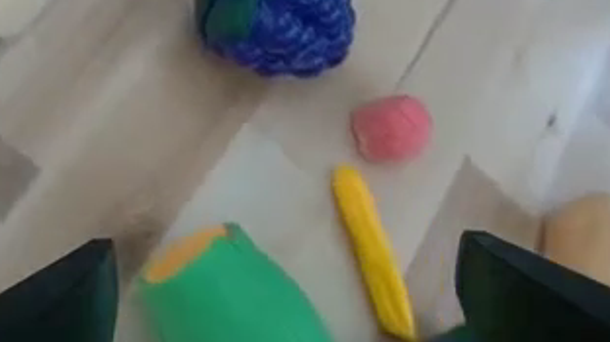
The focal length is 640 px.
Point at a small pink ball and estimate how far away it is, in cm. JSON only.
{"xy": [392, 124], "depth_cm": 23.4}
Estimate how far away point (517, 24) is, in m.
0.297
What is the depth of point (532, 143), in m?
0.288
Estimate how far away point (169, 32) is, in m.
0.221
